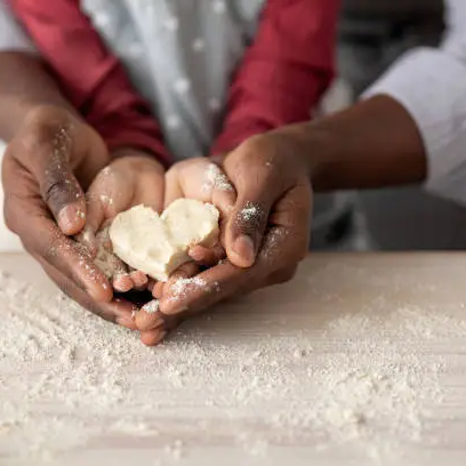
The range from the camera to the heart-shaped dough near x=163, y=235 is 88.9cm.
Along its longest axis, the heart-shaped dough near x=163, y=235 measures 7.5cm.
